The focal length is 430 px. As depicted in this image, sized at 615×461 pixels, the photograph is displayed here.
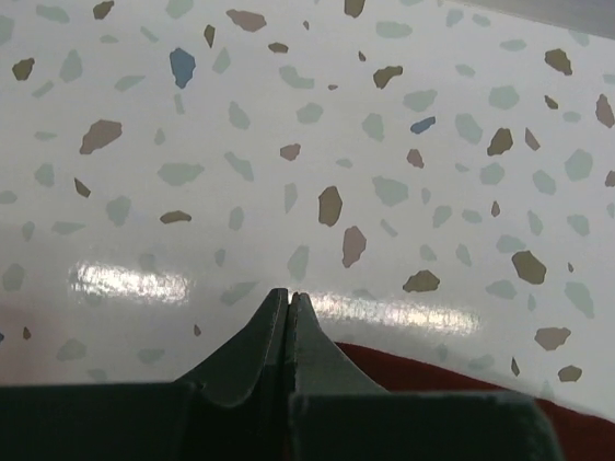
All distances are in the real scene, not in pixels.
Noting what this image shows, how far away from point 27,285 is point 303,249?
125 mm

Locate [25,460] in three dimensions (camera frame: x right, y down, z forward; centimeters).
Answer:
(-2.0, 1.6, 3.0)

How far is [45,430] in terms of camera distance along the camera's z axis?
0.103 ft

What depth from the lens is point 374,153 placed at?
22.3 cm

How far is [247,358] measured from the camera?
8.7 cm

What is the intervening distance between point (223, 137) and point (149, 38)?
0.064 meters

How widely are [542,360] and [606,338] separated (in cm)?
4.1

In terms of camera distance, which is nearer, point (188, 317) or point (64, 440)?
point (64, 440)

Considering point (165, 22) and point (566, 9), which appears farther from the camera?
point (566, 9)

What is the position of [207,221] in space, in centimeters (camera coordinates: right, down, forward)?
(-4.8, -0.4, 20.5)

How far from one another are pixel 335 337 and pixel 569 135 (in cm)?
17.8

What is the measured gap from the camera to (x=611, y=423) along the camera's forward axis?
21.7 cm

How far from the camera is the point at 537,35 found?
250 millimetres

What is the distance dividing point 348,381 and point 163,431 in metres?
0.047

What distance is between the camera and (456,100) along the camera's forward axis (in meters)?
0.235

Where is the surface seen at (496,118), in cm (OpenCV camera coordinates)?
(10.6, -6.3, 23.7)

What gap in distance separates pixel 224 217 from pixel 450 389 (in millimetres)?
137

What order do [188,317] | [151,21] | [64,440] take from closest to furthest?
[64,440] → [188,317] → [151,21]

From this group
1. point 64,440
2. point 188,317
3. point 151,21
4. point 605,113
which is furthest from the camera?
point 605,113

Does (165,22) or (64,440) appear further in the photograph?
(165,22)

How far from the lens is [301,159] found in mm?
217

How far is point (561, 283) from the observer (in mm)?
226

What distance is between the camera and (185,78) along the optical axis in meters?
0.215
